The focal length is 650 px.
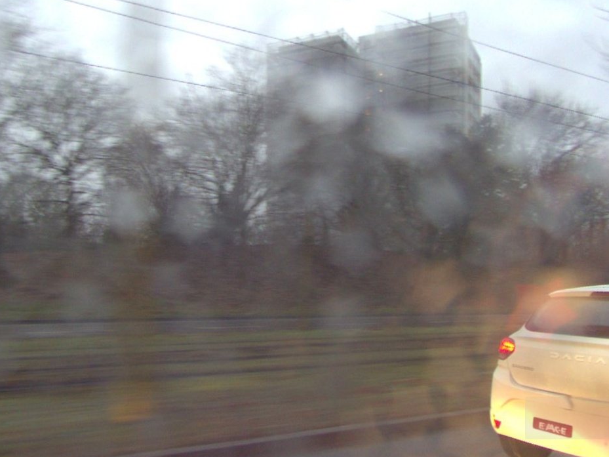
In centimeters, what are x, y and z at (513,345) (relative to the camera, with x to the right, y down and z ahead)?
(139, 76, 454)

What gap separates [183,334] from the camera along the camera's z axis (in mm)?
14586

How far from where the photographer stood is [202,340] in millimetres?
13003

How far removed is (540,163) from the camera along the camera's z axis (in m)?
26.4

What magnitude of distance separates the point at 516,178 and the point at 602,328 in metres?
23.4

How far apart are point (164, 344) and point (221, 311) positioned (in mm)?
14827

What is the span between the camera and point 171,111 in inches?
233

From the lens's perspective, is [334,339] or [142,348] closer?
[142,348]

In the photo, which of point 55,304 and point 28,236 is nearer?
point 55,304

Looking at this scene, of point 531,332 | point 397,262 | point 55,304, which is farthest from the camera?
point 397,262

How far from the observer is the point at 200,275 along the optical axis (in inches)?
1240

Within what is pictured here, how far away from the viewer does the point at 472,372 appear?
4.77m

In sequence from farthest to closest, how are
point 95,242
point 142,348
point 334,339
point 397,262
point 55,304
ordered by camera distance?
point 397,262, point 95,242, point 55,304, point 334,339, point 142,348

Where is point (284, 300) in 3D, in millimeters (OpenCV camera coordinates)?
(-1055, 3402, 31656)

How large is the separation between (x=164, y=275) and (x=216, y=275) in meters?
3.00

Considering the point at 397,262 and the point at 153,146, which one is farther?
the point at 397,262

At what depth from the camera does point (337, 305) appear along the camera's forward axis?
104 feet

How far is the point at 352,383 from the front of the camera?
7947 mm

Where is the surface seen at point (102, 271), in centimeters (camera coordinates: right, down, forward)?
(-917, 183, 2840)

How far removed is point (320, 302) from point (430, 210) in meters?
11.7

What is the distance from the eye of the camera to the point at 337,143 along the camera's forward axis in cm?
3182

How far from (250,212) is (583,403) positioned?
97.1 feet

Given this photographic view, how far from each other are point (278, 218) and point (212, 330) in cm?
2287
